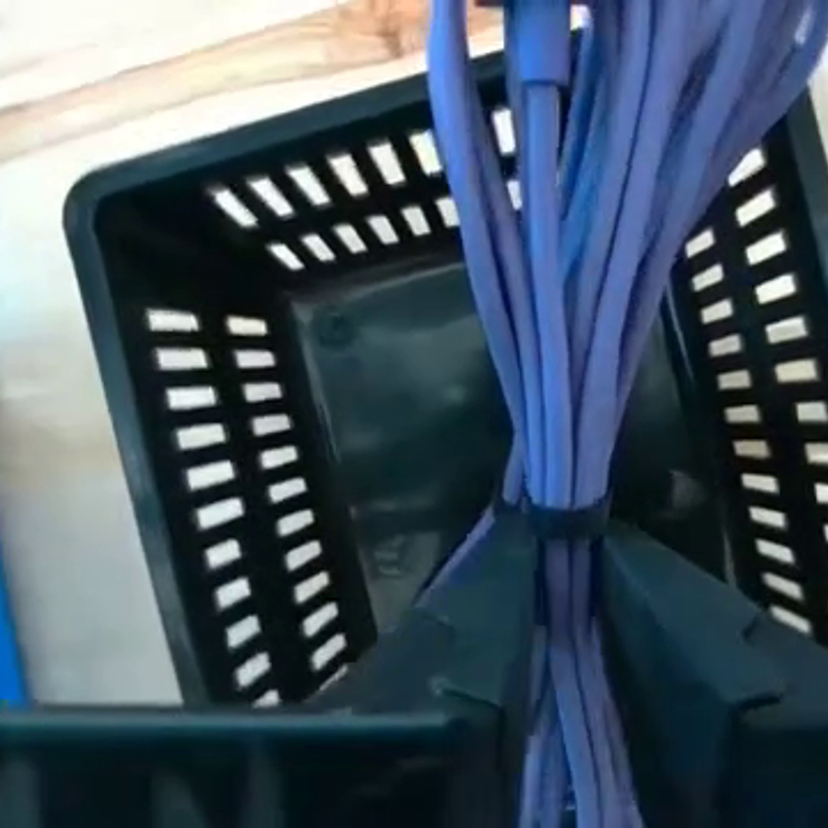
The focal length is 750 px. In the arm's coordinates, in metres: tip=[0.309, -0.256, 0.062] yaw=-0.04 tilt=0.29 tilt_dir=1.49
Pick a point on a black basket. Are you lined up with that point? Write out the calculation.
Black basket: pixel (164, 438)
Where the gripper would land: (531, 486)
Gap right in the picture: about -0.062 m
Gap up in the picture: about 0.017 m
Picture right, in the arm's axes = (cos(yaw), sin(yaw)) = (cos(-0.04), sin(-0.04)) = (0.999, -0.040)
Picture up, in the arm's axes = (-sin(yaw), cos(yaw)) = (0.040, 0.999)
Move = gap right * picture right + gap up * picture up = -0.062 * (0.999, -0.040) + 0.017 * (0.040, 0.999) = (-0.061, 0.019) m
New position = tip + move = (0.309, -0.256) + (-0.061, 0.019) = (0.248, -0.237) m
Length of the move = sqrt((-0.061)^2 + 0.019^2) = 0.064 m
Lined up (within 0.02 m)? 0.064 >= 0.02, so no
